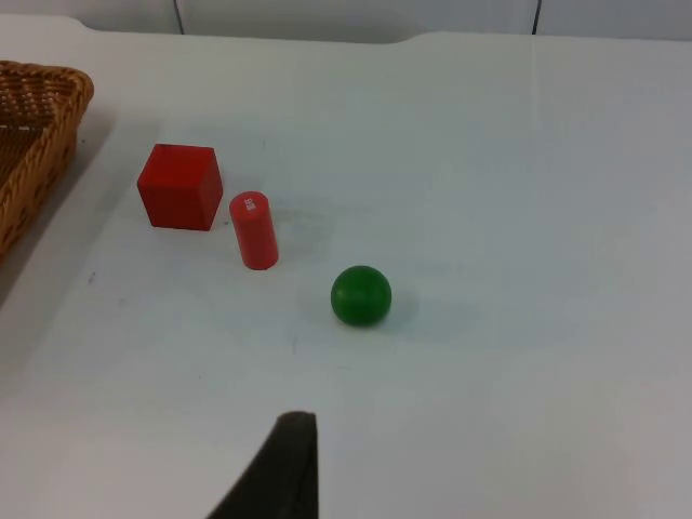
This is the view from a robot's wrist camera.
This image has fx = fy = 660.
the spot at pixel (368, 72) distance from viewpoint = 668 mm.
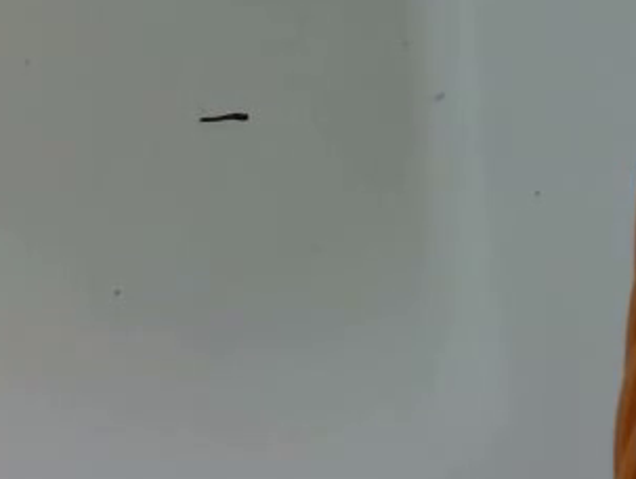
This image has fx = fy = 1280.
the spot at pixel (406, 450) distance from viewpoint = 399 mm.
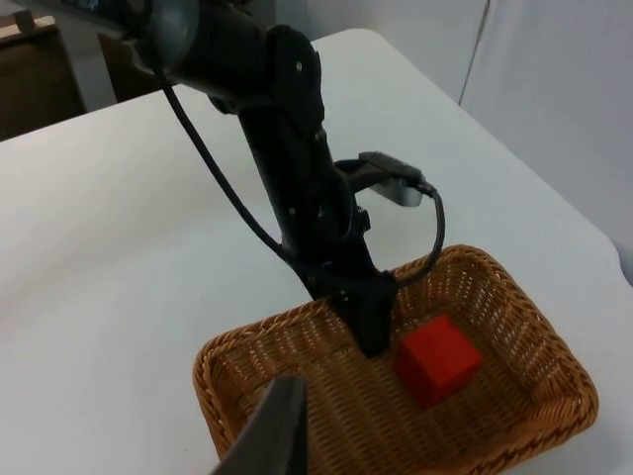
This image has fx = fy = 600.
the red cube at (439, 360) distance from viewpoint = 484 mm.
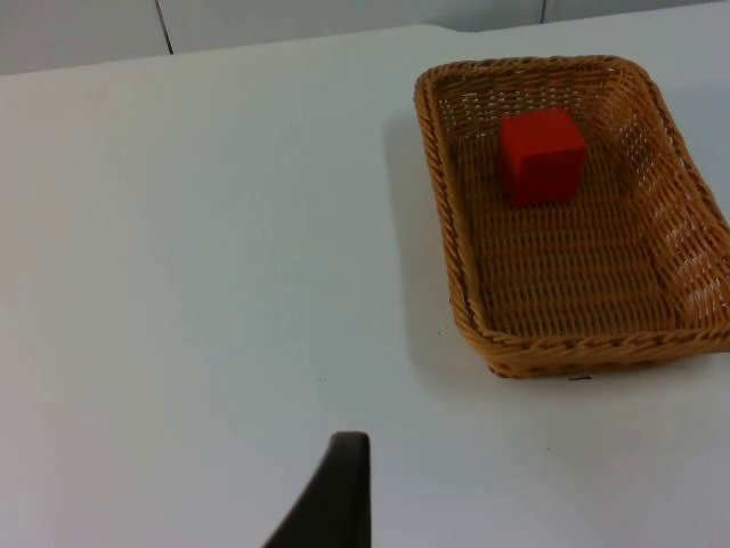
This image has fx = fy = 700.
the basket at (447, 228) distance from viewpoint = 452 mm.
